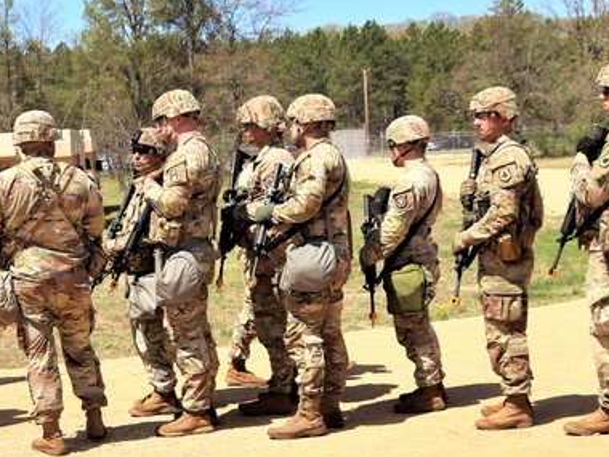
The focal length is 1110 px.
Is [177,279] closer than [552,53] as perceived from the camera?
Yes

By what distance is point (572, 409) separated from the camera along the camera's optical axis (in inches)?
279

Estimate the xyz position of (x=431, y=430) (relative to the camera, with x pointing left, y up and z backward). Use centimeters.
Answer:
(-72, -117, -654)

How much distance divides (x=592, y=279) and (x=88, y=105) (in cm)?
4048

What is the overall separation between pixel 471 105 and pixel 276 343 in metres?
2.00

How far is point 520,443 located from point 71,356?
8.53ft

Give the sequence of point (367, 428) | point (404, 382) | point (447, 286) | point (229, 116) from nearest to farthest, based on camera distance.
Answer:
point (367, 428)
point (404, 382)
point (447, 286)
point (229, 116)

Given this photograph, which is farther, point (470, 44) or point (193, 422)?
point (470, 44)

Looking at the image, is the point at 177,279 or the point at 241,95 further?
the point at 241,95

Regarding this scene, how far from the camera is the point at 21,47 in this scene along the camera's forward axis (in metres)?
49.2

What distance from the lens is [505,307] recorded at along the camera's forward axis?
6.59m

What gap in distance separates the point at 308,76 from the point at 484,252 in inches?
2842

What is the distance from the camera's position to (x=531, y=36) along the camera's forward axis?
206ft

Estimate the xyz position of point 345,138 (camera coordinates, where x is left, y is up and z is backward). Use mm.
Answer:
(-2273, 5221, -65892)

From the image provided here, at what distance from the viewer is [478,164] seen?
7.21m

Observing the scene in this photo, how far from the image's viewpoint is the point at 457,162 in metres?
48.5

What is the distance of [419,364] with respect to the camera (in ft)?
23.7

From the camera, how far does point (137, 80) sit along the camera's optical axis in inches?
1779

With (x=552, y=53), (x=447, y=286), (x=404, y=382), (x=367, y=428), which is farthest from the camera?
(x=552, y=53)

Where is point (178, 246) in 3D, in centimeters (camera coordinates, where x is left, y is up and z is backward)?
(79, -11, -692)

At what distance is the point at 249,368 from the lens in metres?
9.34

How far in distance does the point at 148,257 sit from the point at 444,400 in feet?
7.02

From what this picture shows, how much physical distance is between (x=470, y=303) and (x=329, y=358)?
7.11 m
